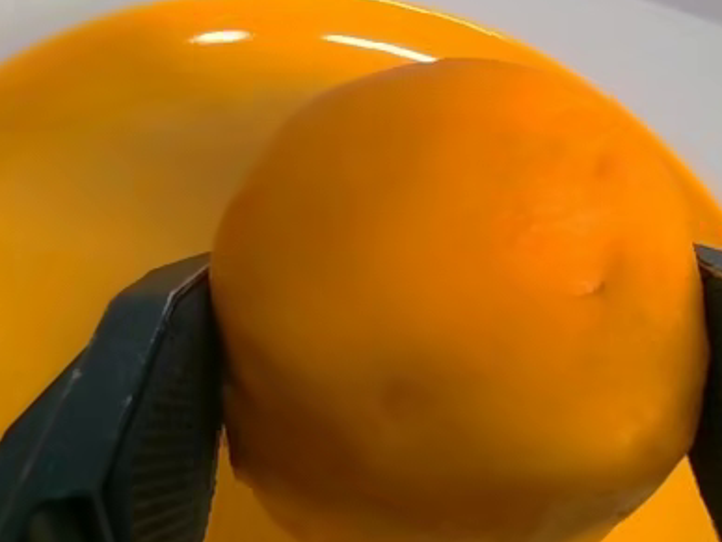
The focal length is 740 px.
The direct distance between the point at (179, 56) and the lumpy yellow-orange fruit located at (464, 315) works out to 142 mm.
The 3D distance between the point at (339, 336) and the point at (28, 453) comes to 29 mm.
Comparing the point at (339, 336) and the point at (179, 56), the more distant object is the point at (179, 56).
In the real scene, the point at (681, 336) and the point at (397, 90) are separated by 41 mm, point to point.
